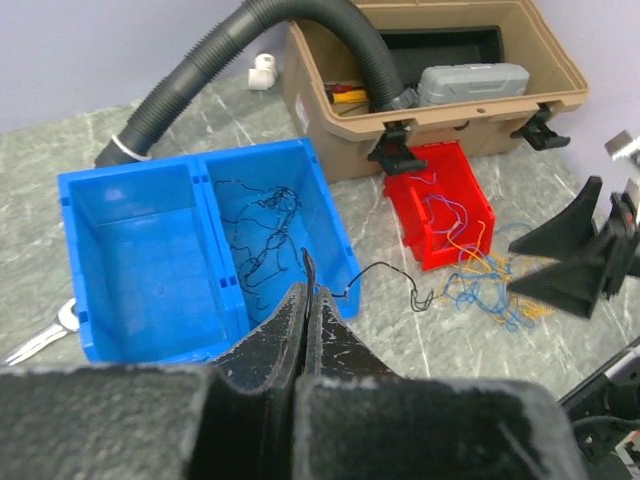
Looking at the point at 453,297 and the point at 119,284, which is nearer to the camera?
the point at 119,284

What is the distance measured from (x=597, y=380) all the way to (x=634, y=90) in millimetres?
482

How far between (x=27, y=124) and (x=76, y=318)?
0.308 meters

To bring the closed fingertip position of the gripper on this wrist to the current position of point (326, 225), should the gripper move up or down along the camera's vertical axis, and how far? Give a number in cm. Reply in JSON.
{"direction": "up", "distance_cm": 3.7}

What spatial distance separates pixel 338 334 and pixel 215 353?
43.2 cm

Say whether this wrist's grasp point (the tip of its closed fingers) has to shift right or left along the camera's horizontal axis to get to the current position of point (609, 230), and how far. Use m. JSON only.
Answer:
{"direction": "right", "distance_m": 0.255}

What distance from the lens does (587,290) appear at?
40.3cm

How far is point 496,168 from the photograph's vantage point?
785 millimetres

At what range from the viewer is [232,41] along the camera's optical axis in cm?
55.0

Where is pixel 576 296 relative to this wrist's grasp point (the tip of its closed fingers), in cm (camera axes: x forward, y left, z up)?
(26.1, -25.2, -3.7)

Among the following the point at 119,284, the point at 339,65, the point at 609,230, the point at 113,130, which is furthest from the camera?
the point at 339,65

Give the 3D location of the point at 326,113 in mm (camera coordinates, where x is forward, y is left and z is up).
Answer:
(530, -8, 155)

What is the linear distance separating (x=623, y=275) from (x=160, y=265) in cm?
53.1

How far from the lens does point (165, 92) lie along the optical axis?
55.8 centimetres

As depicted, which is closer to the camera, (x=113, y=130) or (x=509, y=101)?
(x=509, y=101)

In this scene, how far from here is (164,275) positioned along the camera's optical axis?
576 millimetres

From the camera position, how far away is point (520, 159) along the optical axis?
0.808 metres

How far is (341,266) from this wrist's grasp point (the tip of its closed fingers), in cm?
39.7

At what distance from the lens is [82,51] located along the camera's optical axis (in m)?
0.579

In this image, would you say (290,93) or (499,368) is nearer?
(499,368)

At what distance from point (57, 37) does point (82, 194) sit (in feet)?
0.688

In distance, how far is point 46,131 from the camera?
2.074 feet

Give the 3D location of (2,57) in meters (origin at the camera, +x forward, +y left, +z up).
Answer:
(0.536, 0.389, 0.224)

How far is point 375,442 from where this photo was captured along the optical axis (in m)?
0.031

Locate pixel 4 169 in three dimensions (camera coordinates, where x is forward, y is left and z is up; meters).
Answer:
(0.595, 0.431, 0.096)

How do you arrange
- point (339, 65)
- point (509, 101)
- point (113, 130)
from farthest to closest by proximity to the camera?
point (339, 65) > point (113, 130) > point (509, 101)

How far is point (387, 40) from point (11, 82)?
0.543 m
